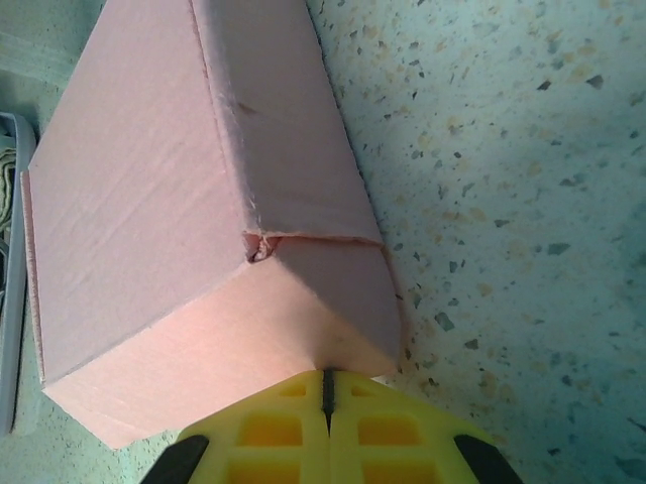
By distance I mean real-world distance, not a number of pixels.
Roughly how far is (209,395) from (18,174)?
313 mm

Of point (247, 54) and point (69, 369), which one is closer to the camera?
point (247, 54)

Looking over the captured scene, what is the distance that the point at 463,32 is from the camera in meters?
0.088

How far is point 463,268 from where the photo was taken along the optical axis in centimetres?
8.7

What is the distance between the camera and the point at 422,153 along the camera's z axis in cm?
9.5

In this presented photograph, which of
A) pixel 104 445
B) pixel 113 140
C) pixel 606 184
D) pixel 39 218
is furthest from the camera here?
pixel 104 445

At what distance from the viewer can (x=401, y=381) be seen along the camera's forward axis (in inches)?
3.82

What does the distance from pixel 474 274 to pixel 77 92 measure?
15.1 cm

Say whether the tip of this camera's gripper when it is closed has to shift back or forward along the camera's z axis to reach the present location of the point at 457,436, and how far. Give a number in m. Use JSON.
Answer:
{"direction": "back", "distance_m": 0.031}

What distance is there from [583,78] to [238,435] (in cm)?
8.9

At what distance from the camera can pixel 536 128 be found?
0.078m

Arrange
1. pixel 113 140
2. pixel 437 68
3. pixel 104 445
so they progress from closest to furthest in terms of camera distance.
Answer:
pixel 437 68 → pixel 113 140 → pixel 104 445

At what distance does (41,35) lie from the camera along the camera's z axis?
331mm

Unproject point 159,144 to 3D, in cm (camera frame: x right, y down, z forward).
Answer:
(-4.1, -2.5, 9.8)

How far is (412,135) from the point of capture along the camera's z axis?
96mm

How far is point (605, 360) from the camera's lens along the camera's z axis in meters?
0.070

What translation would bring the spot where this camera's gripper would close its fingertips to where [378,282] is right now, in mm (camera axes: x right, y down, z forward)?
(11, -26, 1)

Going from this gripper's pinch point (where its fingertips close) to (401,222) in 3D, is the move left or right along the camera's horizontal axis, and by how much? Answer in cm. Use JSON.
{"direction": "right", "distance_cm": 1.8}

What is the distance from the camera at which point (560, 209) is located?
75 millimetres

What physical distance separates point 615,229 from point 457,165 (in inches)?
1.29

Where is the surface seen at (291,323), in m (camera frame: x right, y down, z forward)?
(-0.007, 0.016, 0.082)

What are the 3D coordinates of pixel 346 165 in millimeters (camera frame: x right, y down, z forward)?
(6, -20, 101)

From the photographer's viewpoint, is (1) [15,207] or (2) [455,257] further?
(1) [15,207]

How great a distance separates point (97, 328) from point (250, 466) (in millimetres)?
86

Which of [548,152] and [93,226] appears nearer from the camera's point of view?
[548,152]

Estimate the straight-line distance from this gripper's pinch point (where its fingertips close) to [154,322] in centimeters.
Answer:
4.5

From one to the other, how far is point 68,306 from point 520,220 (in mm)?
146
